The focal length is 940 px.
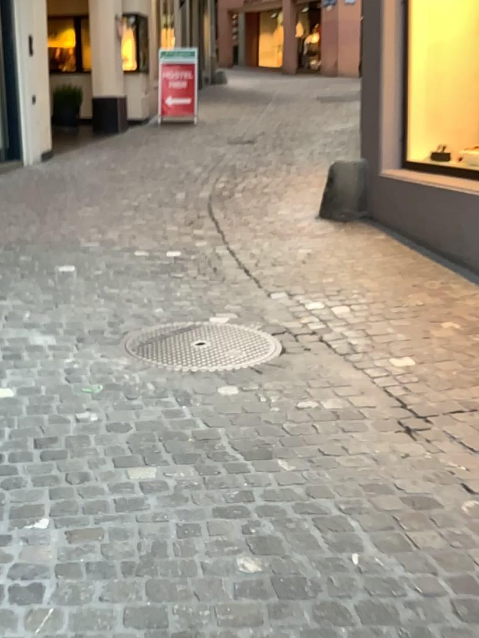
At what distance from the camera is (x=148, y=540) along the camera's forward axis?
247 centimetres

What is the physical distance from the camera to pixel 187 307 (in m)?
4.67

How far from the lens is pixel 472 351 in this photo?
13.5 ft

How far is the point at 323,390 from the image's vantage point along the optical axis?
364 cm

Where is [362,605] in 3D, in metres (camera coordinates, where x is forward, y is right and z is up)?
(2.22, 0.28, -0.66)

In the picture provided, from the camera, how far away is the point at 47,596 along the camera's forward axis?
2183 millimetres

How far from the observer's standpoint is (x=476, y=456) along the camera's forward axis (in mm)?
3086

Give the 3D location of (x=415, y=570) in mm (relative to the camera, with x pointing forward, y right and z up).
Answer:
(2383, 434, -624)

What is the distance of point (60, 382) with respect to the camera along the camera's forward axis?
141 inches

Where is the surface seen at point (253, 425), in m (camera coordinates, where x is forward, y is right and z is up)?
(3.27, 0.05, -0.37)

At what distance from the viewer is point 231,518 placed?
103 inches

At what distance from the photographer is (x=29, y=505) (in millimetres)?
2623
